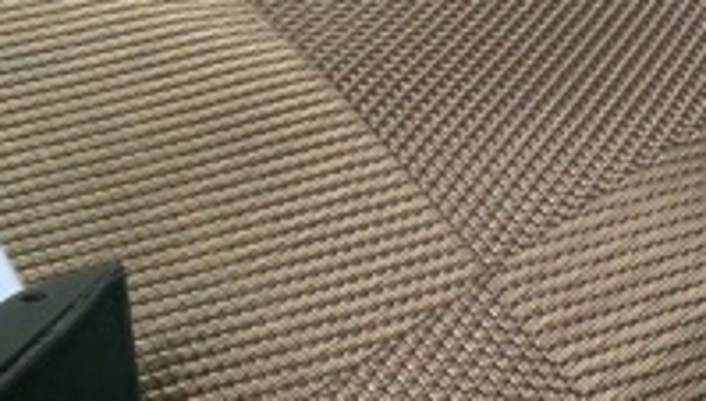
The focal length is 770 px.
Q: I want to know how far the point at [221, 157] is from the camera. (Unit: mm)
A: The camera is 121 mm from the point at [221, 157].
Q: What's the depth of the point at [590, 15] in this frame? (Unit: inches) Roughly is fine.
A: About 5 in.
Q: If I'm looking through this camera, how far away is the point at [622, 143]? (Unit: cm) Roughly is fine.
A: I'd estimate 12 cm.
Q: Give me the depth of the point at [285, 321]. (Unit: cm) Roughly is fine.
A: 11 cm from the camera.
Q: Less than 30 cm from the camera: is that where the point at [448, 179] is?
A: Yes.
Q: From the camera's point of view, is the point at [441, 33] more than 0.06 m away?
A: Yes.
